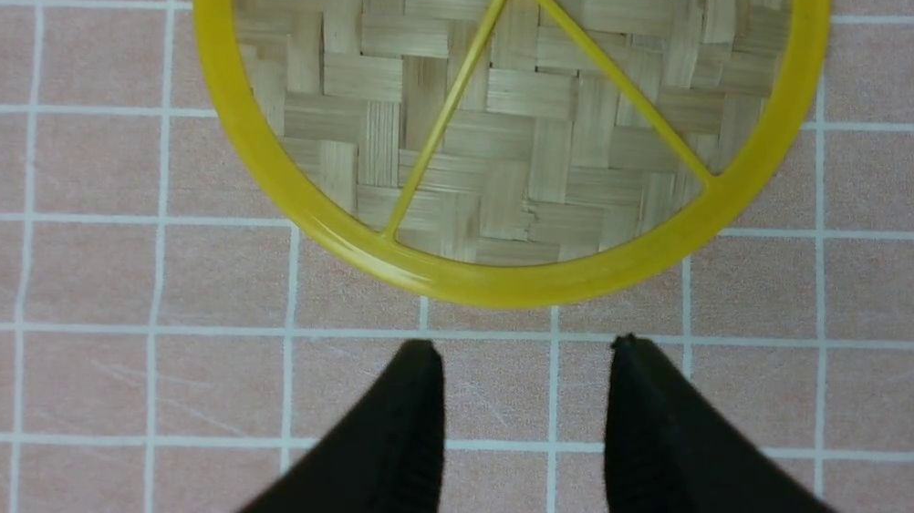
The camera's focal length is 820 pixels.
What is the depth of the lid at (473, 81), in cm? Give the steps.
Physical size ≈ 20.7 cm
Edge pixels: (209, 81), (815, 81)
Size in the image = 815 - 209 = 606 px
Depth = focal length × physical size / size in the image = 820 × 20.7 / 606 = 28.0 cm
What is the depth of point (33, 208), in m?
0.293
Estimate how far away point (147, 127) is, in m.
0.296
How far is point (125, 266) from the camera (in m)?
0.293
